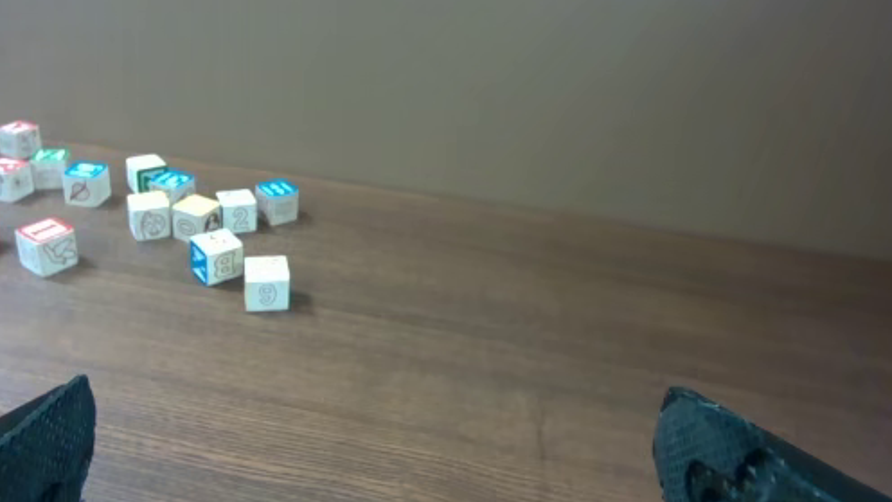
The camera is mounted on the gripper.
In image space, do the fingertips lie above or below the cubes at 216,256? below
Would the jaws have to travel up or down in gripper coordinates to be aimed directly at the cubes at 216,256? down
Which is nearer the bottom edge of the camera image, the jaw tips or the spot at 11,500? the spot at 11,500
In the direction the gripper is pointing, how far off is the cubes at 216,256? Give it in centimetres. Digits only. 30.2
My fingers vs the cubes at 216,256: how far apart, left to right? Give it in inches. left 4.7
